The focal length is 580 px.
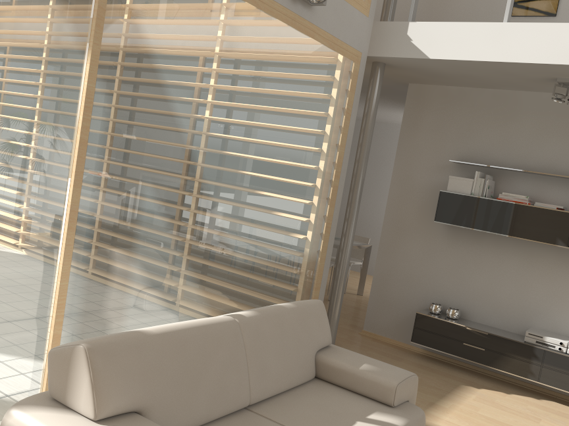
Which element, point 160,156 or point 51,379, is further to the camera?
point 160,156

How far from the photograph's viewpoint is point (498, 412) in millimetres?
4545

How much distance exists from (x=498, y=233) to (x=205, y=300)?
281 cm

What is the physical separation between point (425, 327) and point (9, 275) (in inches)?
155

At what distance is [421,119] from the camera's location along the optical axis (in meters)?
5.97

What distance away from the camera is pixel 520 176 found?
213 inches

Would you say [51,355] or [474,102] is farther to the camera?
[474,102]

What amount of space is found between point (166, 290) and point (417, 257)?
3149mm

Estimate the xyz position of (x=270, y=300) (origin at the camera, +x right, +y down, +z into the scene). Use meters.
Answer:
(-0.11, 0.68, 4.56)

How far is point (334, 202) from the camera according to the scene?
5114mm

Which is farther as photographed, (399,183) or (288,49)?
(399,183)

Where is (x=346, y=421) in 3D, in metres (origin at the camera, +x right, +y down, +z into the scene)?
(0.31, 1.04, 2.88)

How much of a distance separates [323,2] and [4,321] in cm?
293

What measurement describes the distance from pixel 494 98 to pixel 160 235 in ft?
12.1

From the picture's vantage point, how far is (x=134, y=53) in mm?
3077

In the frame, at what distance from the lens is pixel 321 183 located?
16.0 ft

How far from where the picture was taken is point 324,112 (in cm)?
471

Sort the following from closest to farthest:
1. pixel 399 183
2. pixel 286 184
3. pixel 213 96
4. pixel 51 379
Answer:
pixel 51 379 < pixel 213 96 < pixel 286 184 < pixel 399 183

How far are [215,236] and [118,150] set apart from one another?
39.4 inches

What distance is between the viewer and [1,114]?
102 inches

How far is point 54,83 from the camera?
276cm

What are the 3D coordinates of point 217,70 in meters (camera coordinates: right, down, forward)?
(-0.41, -0.87, 3.61)

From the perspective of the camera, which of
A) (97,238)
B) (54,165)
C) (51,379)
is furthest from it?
(97,238)
